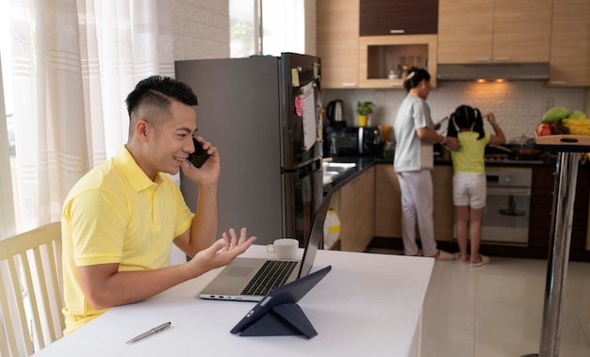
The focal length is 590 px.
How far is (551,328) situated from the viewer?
110 inches

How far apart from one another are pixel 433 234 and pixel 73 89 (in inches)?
140

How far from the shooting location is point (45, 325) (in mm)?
2170

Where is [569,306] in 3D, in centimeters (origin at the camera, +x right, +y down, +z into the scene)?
(183, 85, 390)

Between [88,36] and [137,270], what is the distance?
3.65 ft

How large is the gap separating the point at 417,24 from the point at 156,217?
12.8ft

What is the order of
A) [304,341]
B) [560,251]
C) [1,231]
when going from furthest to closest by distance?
[560,251], [1,231], [304,341]

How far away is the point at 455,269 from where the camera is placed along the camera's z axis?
4.73 m

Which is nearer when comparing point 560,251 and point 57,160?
point 57,160

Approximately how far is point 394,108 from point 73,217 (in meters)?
4.43

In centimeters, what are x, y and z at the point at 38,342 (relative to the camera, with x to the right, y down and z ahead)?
(-86, 55, 196)

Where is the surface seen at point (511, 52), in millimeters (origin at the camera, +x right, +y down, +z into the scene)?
(1834, -1071, 4969)

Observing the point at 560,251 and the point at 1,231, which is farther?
the point at 560,251

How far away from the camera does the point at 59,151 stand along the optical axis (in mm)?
2139

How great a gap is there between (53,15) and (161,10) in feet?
2.66

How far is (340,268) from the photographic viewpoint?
1.94 m

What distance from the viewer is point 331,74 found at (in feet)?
17.7

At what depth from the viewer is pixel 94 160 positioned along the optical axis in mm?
2367

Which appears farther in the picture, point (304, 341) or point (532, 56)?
point (532, 56)

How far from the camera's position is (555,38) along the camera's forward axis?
486cm

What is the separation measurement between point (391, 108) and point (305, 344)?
453cm

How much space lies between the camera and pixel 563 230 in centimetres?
272

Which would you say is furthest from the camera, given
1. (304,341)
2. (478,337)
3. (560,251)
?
(478,337)
